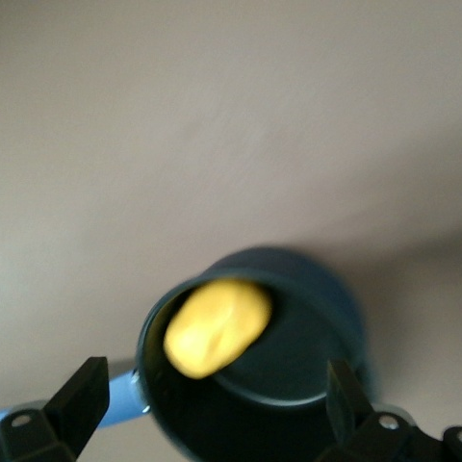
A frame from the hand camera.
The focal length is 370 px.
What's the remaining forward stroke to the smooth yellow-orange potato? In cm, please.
approx. 10.2 cm
